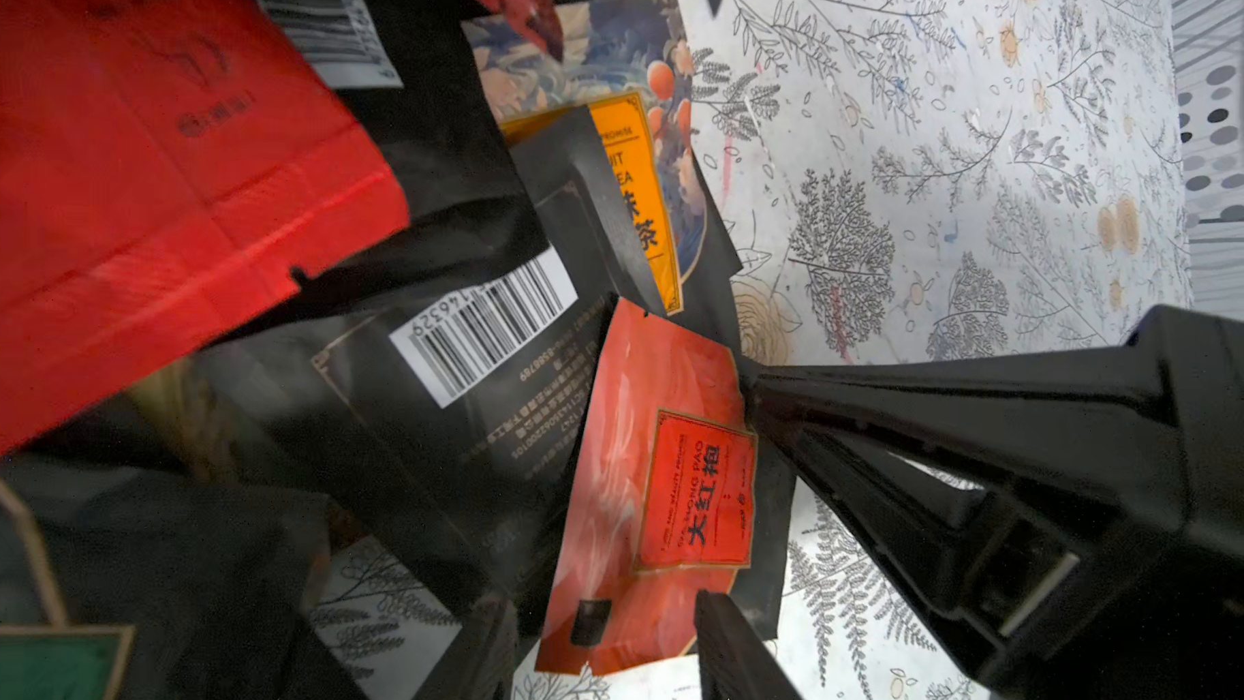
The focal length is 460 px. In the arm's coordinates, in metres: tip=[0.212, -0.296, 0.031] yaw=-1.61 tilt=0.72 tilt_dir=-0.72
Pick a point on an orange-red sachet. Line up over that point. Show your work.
Orange-red sachet: pixel (651, 502)
Going straight down, the gripper lands at: (575, 596)
Error right in the picture ≈ 0.019 m
Error up in the picture ≈ 0.018 m
Picture right, in the arm's axes = (cos(yaw), sin(yaw)) = (cos(-1.61), sin(-1.61)) = (-0.039, -0.999)
Picture up, in the arm's axes = (-sin(yaw), cos(yaw)) = (0.999, -0.039)
Move = error right · picture right + error up · picture up = 0.019 · (-0.039, -0.999) + 0.018 · (0.999, -0.039) = (0.017, -0.020) m
Goal = tip + move = (0.212, -0.296) + (0.017, -0.020) = (0.229, -0.316) m
Length of the move = √(0.017² + (-0.020)²) = 0.026 m
Lined up already (within 0.02 m)? 0.026 ≥ 0.02, so no
